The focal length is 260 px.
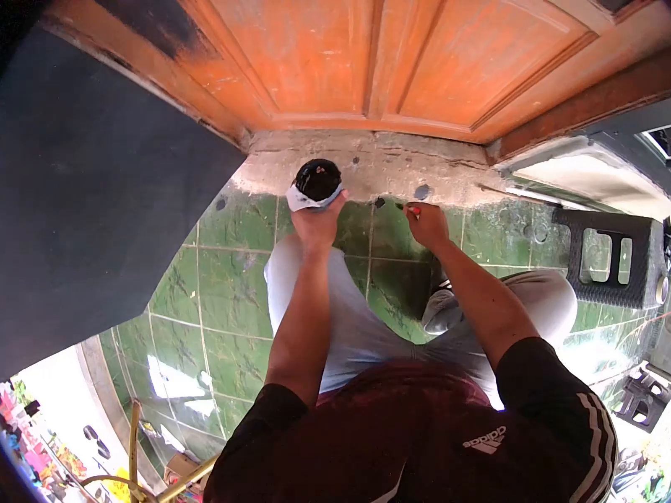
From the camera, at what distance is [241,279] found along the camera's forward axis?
0.841 m

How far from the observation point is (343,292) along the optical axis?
0.525m

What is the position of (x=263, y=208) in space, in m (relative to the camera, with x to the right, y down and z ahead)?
(-0.236, -0.140, 0.811)

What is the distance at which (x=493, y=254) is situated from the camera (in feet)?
2.547

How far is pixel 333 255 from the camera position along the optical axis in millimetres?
576

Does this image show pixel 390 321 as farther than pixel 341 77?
Yes

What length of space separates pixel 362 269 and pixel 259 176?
44.4cm

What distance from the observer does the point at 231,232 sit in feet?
2.714

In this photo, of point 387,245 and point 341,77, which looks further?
point 387,245

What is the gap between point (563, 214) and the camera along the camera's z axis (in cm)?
69.1

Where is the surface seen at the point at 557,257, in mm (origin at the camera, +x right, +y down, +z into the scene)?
(878, 22, 748)

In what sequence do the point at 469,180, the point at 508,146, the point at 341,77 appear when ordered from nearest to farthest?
the point at 341,77 → the point at 508,146 → the point at 469,180

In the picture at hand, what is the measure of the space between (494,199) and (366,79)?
59.5 centimetres

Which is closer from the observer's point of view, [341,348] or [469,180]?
[341,348]

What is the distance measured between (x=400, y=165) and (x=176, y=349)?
1121 millimetres

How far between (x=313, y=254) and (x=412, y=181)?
1.464 ft

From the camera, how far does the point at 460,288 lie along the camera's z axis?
44.3 centimetres

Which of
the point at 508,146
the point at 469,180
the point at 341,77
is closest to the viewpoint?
the point at 341,77

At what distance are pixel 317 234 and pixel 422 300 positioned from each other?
1.583 feet

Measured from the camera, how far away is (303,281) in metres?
0.470

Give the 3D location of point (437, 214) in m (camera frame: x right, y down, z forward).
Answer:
(0.224, -0.084, 0.539)

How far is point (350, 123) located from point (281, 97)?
9.75 inches

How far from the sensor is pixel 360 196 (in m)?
0.783
